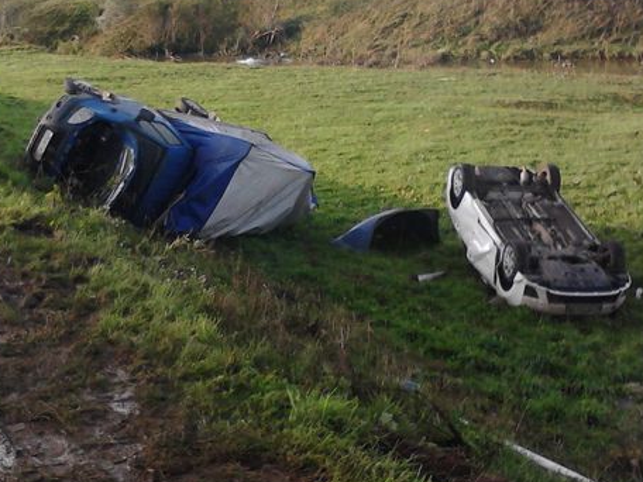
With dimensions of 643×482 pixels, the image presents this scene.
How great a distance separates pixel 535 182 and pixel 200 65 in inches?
984

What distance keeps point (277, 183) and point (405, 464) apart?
7526 millimetres

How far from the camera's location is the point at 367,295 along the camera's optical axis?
10837 millimetres

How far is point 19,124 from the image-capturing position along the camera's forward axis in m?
18.7

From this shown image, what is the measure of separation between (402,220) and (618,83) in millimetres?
18937

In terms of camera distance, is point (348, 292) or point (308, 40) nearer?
point (348, 292)

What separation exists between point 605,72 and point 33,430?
119 feet

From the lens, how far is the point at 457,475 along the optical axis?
4.76 m

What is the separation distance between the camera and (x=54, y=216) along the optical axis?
349 inches

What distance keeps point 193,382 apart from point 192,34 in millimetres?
47902

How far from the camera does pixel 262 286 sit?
349 inches

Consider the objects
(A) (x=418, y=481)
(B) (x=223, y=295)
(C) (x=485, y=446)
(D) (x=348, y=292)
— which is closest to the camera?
(A) (x=418, y=481)

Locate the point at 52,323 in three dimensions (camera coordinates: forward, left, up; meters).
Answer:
(6.27, 1.82, -0.56)

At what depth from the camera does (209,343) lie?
5.94m

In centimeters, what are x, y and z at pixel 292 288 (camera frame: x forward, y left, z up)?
(1008, 31, -51)

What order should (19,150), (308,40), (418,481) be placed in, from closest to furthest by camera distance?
(418,481), (19,150), (308,40)

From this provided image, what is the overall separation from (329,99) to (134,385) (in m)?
20.5

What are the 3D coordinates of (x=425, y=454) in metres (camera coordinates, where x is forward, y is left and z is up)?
(4.91, -0.53, -1.10)

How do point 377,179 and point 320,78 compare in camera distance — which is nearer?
point 377,179

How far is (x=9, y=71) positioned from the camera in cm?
3281

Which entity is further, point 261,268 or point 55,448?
point 261,268

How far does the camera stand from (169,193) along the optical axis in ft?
35.6

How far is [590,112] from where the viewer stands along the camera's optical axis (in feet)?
77.7
